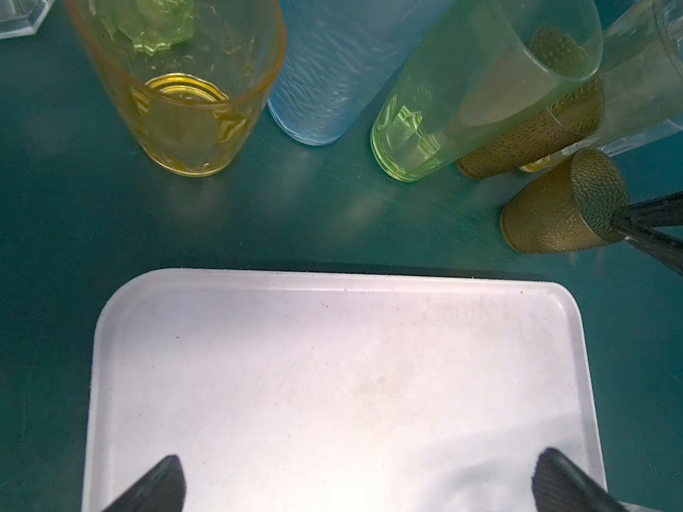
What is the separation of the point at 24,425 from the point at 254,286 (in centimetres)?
12.4

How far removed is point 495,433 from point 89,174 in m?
0.33

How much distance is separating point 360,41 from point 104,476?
9.24 inches

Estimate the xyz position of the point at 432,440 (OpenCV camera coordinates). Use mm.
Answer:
(67, 126, 246)

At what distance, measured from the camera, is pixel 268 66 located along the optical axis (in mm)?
167

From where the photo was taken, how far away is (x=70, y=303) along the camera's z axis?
0.19m

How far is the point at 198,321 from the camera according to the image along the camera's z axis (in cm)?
20.6

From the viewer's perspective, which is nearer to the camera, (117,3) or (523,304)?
(117,3)

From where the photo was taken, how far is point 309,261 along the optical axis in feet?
0.80

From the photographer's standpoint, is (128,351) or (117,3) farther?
(128,351)

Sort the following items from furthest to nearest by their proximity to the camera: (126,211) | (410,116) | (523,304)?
(523,304)
(410,116)
(126,211)

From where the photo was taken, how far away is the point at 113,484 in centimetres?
17.5

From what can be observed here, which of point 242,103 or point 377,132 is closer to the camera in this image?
point 242,103

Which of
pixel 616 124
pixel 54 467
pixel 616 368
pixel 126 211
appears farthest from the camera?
pixel 616 368

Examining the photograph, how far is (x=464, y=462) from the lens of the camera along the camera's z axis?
0.827ft

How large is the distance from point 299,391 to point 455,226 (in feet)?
0.60

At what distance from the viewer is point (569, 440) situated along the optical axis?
0.30 metres

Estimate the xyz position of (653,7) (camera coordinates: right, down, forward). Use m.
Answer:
(0.208, -0.154, 0.227)

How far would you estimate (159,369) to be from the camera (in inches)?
7.62

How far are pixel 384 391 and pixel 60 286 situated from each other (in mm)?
199

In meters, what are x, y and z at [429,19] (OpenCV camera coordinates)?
(0.039, -0.098, 0.156)

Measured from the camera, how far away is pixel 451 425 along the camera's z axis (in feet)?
0.83

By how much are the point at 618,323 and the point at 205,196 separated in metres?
0.42
